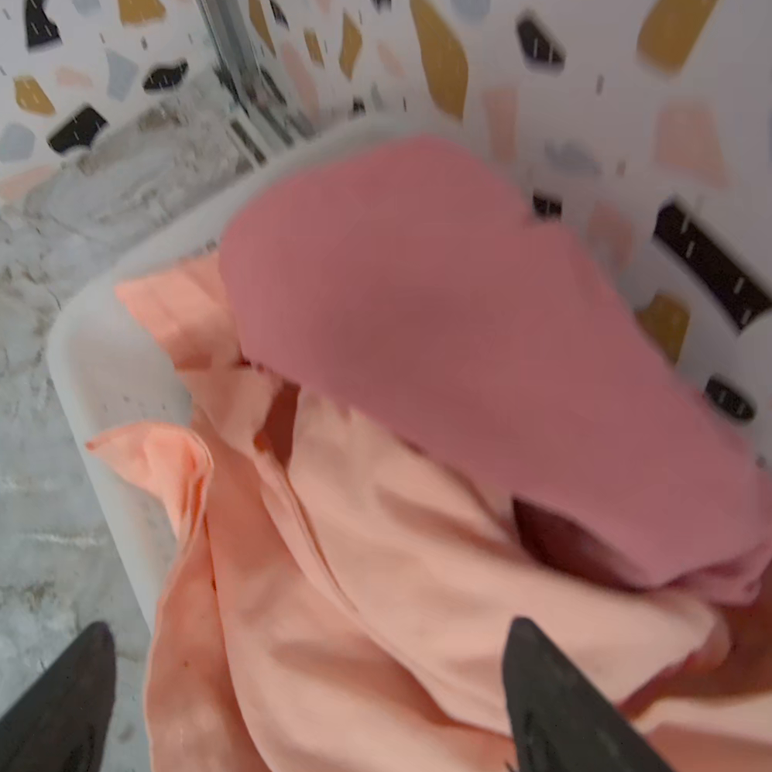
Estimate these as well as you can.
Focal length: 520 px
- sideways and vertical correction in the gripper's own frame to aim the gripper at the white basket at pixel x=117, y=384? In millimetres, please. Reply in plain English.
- The gripper should go 112 mm left and 72 mm down.
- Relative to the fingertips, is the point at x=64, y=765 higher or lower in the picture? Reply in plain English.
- The point at x=64, y=765 is lower in the picture.
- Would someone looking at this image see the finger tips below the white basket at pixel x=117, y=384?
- Yes.
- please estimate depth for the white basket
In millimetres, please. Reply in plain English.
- The camera is 314 mm from the white basket.
